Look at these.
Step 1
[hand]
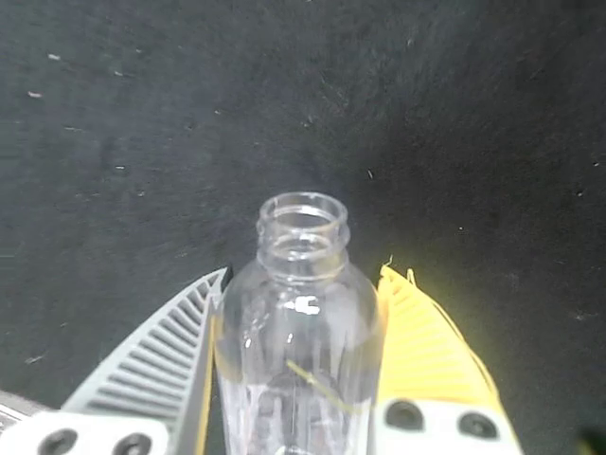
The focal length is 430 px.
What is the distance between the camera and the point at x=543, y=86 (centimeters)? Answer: ~14.7 centimeters
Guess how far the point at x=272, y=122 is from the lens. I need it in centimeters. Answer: ~15.5 centimeters
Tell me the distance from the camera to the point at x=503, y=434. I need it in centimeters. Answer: ~7.4 centimeters
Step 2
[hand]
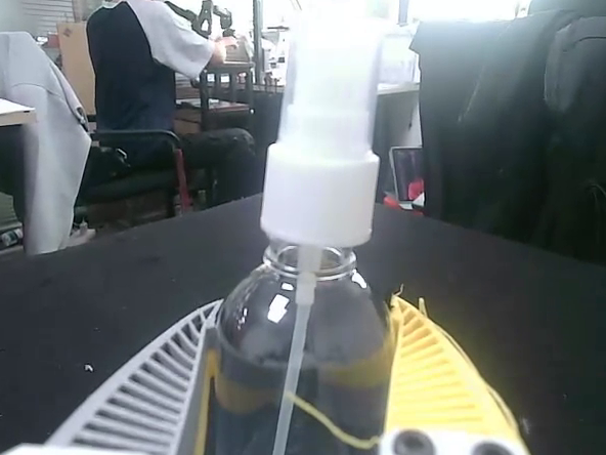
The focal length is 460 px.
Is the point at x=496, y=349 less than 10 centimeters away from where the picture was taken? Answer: No
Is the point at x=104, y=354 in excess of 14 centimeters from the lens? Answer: Yes
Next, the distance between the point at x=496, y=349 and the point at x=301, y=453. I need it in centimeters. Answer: ~20.4 centimeters
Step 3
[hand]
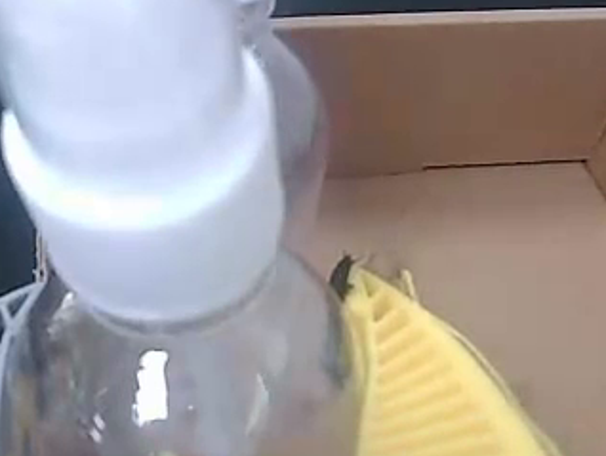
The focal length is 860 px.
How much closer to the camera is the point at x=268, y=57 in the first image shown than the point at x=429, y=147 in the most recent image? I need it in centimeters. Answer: 10.4 centimeters
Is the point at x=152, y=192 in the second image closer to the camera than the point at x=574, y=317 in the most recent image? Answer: No
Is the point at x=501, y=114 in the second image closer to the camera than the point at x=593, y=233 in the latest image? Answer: No
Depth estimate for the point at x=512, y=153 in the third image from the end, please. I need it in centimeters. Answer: ~15.6 centimeters
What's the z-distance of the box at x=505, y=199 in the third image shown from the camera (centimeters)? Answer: ~25.9 centimeters
